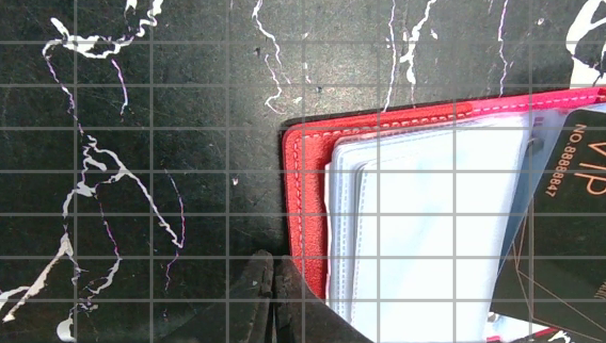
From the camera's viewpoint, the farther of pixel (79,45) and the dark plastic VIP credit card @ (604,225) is the dark plastic VIP credit card @ (604,225).
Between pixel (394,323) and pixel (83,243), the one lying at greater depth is pixel (394,323).
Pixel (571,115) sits 5.2 in from the camera.
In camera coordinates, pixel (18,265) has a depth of 5.0 in.
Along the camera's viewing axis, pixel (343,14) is 4.8 in out.
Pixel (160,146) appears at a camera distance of 4.9 in.
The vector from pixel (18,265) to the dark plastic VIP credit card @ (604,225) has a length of 6.9 in.
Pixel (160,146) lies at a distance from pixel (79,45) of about 1.2 in.
